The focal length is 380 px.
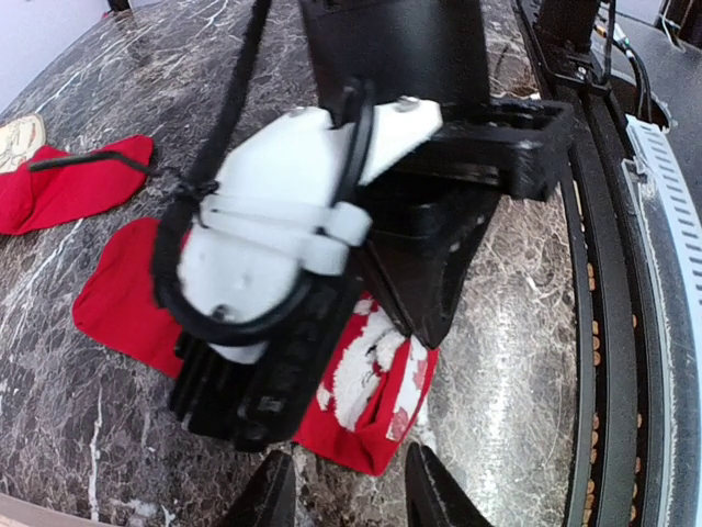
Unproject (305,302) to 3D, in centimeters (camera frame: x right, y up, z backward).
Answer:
(-0.7, -0.7, -7.4)

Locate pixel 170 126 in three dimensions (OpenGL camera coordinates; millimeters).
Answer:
(-143, 115, -278)

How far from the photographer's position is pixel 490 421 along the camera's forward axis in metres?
0.15

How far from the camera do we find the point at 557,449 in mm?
141

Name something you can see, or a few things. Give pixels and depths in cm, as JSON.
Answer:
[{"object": "small shiny screw", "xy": [408, 104], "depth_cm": 8.3}]

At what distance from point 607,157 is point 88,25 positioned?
2.790ft

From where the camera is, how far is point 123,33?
1.417 feet

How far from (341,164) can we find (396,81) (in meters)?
0.03

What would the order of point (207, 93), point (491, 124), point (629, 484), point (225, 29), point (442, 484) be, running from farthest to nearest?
point (225, 29), point (207, 93), point (629, 484), point (491, 124), point (442, 484)

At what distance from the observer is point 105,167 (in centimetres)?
25.7

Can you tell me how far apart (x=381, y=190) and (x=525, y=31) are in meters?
0.39

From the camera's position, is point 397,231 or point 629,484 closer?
point 397,231

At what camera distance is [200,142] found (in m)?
0.26

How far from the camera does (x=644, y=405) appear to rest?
0.14 meters

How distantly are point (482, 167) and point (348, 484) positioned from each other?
5.39 inches

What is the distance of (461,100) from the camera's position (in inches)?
3.57

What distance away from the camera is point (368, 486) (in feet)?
0.47

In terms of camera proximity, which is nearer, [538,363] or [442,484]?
[442,484]
